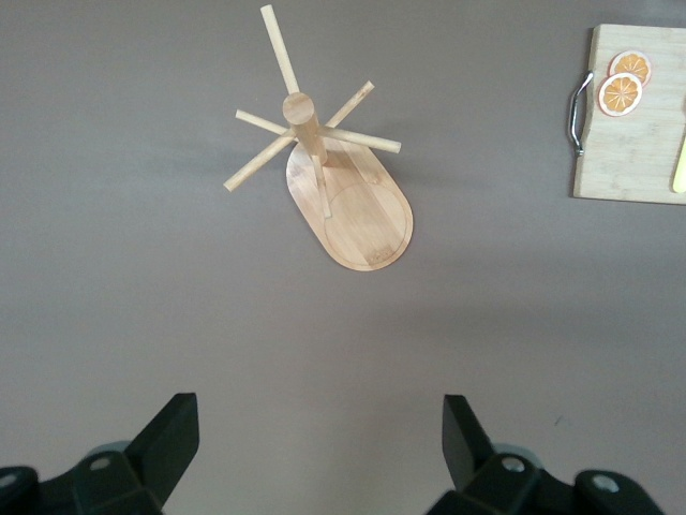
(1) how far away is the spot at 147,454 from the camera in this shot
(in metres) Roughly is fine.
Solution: Roughly 0.12 metres.
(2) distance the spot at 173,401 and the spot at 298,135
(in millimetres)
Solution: approx 271 millimetres
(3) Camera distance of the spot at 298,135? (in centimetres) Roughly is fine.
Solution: Roughly 36 centimetres from the viewpoint.
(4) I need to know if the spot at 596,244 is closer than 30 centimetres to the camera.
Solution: no
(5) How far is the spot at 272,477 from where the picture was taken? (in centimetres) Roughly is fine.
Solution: Around 66 centimetres.
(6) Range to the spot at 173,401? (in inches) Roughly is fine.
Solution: Depth: 6 inches.
